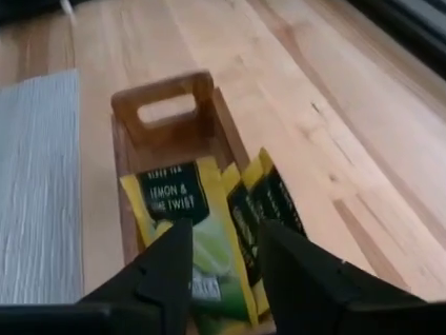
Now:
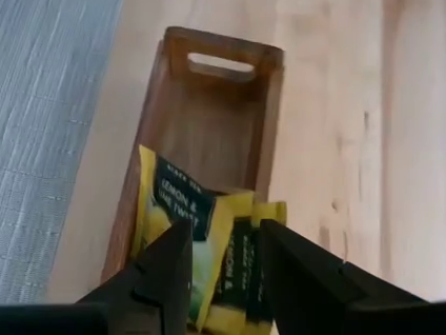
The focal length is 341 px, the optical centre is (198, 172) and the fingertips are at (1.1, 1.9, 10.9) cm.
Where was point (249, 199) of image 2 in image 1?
[234, 170]
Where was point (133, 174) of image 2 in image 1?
[126, 214]
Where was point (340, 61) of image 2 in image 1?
[269, 84]
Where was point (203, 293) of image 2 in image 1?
[236, 276]
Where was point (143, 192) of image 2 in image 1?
[142, 222]
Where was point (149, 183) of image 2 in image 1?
[142, 208]
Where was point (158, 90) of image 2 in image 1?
[123, 147]
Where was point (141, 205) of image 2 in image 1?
[144, 234]
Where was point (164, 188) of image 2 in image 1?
[154, 196]
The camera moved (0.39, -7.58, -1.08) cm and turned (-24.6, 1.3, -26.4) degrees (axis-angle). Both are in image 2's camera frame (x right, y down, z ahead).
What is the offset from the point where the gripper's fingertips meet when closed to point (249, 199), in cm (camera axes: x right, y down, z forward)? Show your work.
In image 1: (234, 170)
Lens distortion: small
Corrected for the turn = (234, 170) rotated by (24.6, -1.3, 26.4) degrees = (262, 36)
Parallax in y = 36 - 199 = -163 px
Pixels from centre = 36 - 172 = -136 px
Depth = (focal length * move down - pixels from centre * move ahead) / parallax = (341 * (-7.58) - (-136) * (-1.08)) / (-163) = (-2584.78 - 146.88) / (-163) = -2731.66 / (-163) = 16.8 cm
Right of the camera = (x - centre x) * depth / focal length = (249 - 198) * 16.8 / 341 = 2.5 cm
Down from the camera = (y - centre y) * depth / focal length = (199 - 172) * 16.8 / 341 = 1.3 cm
Offset = (right, down, depth) - fingertips = (2.5, 1.3, 16.8) - (1.1, 1.9, 10.9) = (1.4, -0.6, 5.9) cm
Between the fingers? no
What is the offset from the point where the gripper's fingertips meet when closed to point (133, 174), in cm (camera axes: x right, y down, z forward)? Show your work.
In image 1: (126, 214)
Lens distortion: small
Corrected for the turn = (126, 214) rotated by (24.6, -1.3, 26.4) degrees = (136, 27)
Parallax in y = 27 - 174 = -147 px
Pixels from centre = 27 - 172 = -145 px
Depth = (focal length * move down - pixels from centre * move ahead) / parallax = (341 * (-7.58) - (-145) * (-1.08)) / (-147) = (-2584.78 - 156.6) / (-147) = -2741.38 / (-147) = 18.6 cm
Right of the camera = (x - centre x) * depth / focal length = (133 - 198) * 18.6 / 341 = -3.5 cm
Down from the camera = (y - centre y) * depth / focal length = (174 - 172) * 18.6 / 341 = 0.1 cm
Offset = (right, down, depth) - fingertips = (-3.5, 0.1, 18.6) - (1.1, 1.9, 10.9) = (-4.6, -1.8, 7.7) cm
Between the fingers? no
